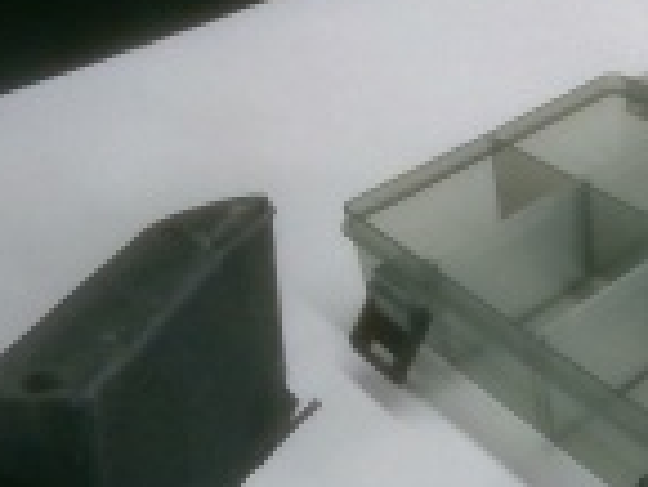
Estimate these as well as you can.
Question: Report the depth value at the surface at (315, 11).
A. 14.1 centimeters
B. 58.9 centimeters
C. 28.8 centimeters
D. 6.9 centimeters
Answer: B.

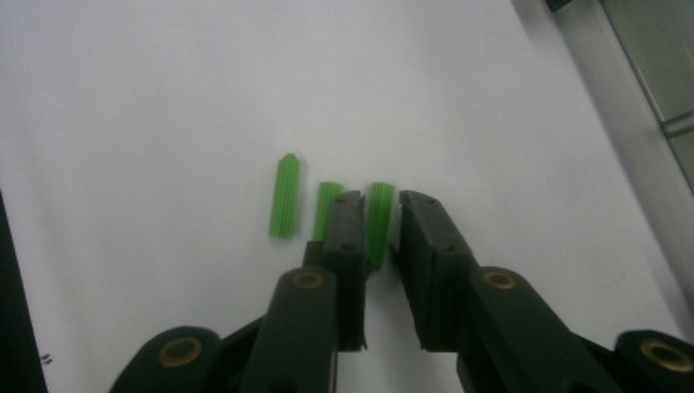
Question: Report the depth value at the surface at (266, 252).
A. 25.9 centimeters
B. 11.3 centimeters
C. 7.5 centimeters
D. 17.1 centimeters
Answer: B.

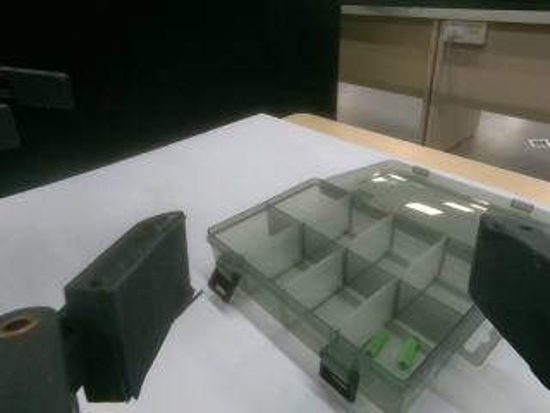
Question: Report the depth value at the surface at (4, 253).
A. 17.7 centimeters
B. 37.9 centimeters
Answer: B.

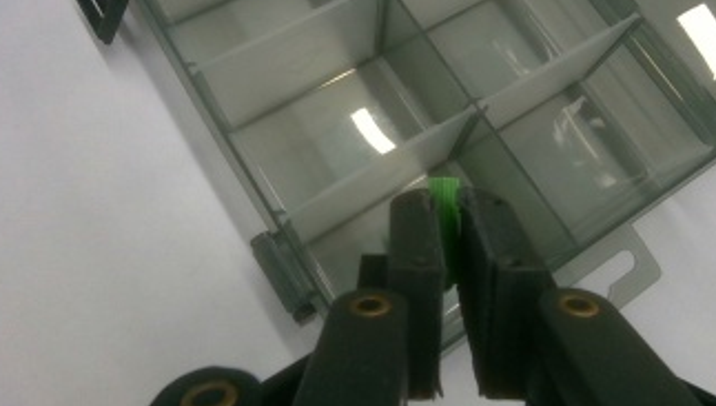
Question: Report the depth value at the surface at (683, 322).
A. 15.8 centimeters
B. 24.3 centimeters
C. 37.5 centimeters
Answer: A.

